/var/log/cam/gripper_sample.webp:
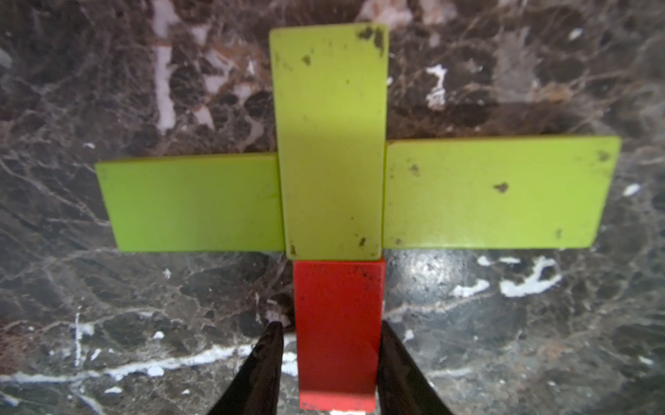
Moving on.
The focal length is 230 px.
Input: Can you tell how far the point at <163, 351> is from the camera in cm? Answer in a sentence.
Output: Measured from the camera, the point at <163, 351> is 10.6 cm away.
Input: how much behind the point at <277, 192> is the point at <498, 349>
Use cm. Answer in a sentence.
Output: The range offset of the point at <498, 349> beyond the point at <277, 192> is 2.6 cm.
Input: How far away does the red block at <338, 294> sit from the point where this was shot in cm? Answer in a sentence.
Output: The red block at <338, 294> has a depth from the camera of 7.4 cm.
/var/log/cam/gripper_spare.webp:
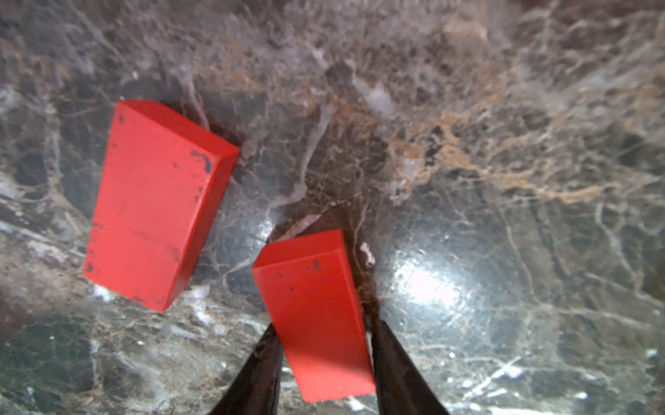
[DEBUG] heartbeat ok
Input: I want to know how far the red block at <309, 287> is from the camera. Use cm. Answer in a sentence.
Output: The distance from the camera to the red block at <309, 287> is 7.5 cm.
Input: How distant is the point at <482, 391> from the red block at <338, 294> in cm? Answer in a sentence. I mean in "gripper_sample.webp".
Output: As the crow flies, the red block at <338, 294> to the point at <482, 391> is 8.6 cm.
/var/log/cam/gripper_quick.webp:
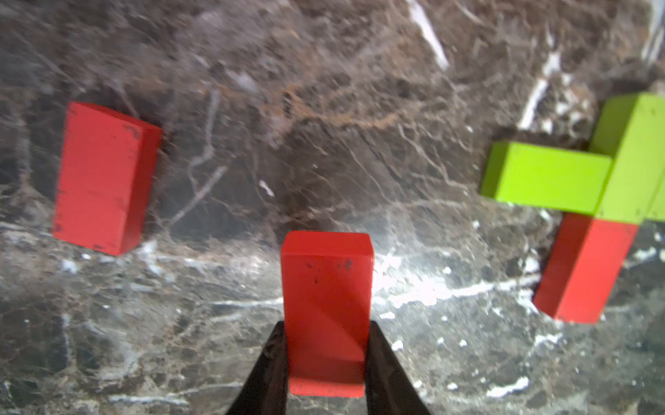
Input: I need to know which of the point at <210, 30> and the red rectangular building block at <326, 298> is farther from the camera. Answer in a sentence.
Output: Comparing the red rectangular building block at <326, 298> and the point at <210, 30>, the more distant object is the point at <210, 30>.
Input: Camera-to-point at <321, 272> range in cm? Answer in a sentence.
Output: The distance between the camera and the point at <321, 272> comes out to 7.4 cm.
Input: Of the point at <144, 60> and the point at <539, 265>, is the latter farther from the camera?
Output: Yes
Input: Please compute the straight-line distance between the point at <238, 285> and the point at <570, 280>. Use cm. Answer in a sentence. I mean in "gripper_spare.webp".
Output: The real-world distance between the point at <238, 285> and the point at <570, 280> is approximately 12.7 cm.
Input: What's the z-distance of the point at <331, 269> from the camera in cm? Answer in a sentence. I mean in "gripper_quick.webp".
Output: The point at <331, 269> sits 7.3 cm from the camera.
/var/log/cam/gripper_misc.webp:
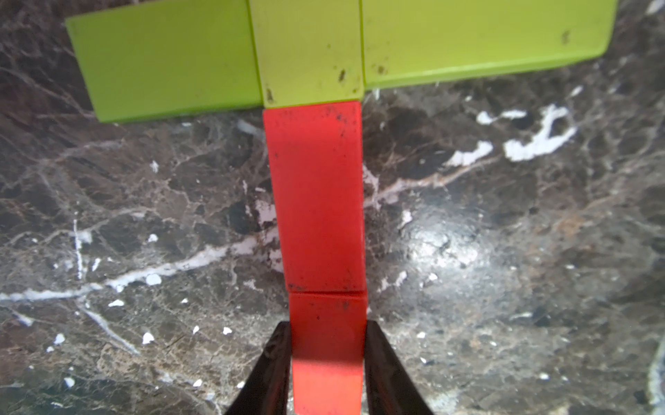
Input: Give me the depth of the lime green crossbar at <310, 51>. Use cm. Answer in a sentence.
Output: Seen from the camera, the lime green crossbar at <310, 51> lies at a depth of 6.4 cm.
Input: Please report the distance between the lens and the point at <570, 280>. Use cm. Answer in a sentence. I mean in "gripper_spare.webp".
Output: The distance between the camera and the point at <570, 280> comes out to 8.6 cm.
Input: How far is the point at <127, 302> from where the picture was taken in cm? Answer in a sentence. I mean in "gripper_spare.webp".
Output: The distance between the lens and the point at <127, 302> is 10.1 cm.
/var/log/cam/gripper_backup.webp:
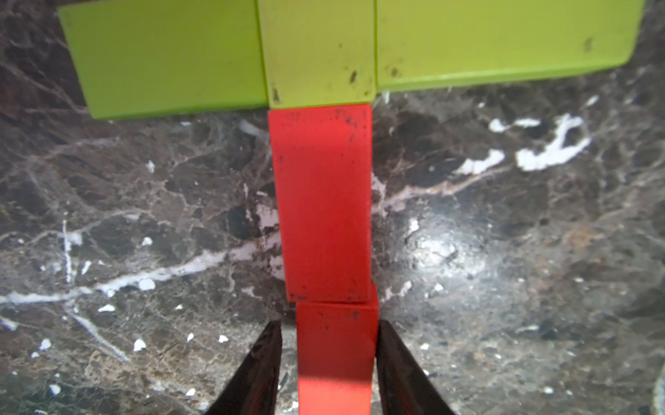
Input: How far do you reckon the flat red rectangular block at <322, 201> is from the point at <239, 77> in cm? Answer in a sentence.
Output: Measured in 3D, the distance from the flat red rectangular block at <322, 201> to the point at <239, 77> is 4.1 cm.
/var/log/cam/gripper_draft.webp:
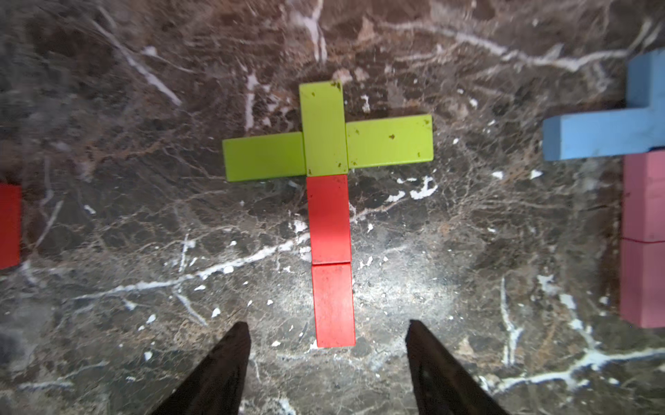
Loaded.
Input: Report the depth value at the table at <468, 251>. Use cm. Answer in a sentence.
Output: The distance between the camera and the table at <468, 251> comes out to 18.3 cm.
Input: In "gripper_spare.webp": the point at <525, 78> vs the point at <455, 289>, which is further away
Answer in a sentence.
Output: Between the point at <525, 78> and the point at <455, 289>, the object deeper in the scene is the point at <455, 289>.
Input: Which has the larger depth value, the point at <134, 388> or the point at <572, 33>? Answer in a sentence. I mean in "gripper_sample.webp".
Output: Comparing the point at <572, 33> and the point at <134, 388>, the more distant object is the point at <134, 388>.
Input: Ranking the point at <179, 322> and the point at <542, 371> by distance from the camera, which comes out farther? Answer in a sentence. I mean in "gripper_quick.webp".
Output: Between the point at <179, 322> and the point at <542, 371>, the one lying at greater depth is the point at <542, 371>.
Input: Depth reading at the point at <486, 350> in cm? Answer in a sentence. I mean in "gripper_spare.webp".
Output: Measured from the camera, the point at <486, 350> is 9.8 cm away.
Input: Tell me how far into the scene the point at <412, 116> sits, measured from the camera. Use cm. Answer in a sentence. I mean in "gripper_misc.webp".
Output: The z-distance from the camera to the point at <412, 116> is 8.0 cm.
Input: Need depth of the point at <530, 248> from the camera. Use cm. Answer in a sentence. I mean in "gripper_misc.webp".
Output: The point at <530, 248> appears at a camera distance of 8.8 cm.
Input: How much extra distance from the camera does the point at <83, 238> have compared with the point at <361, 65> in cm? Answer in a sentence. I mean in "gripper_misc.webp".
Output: The offset in depth of the point at <83, 238> relative to the point at <361, 65> is 4.4 cm.
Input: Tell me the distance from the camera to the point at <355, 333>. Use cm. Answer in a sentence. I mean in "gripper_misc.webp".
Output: The point at <355, 333> is at a depth of 8.6 cm.
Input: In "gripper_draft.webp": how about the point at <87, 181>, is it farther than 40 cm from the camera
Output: No
